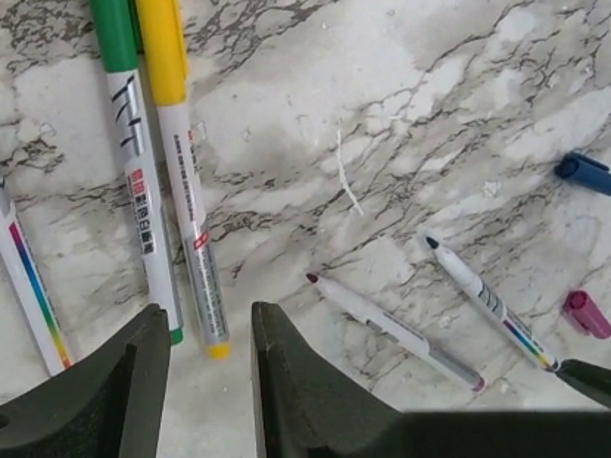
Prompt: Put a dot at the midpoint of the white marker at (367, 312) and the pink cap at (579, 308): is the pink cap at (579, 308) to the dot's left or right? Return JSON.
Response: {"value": "right"}

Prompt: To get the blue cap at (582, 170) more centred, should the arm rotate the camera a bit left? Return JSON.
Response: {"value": "no"}

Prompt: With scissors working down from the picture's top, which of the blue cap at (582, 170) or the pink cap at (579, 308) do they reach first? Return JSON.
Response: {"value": "the blue cap"}

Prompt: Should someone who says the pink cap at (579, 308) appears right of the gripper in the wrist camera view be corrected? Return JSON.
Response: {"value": "no"}

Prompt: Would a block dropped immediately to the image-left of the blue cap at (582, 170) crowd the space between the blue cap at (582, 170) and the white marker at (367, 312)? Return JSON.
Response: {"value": "yes"}

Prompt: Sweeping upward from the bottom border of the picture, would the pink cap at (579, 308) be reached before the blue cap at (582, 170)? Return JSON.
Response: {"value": "yes"}

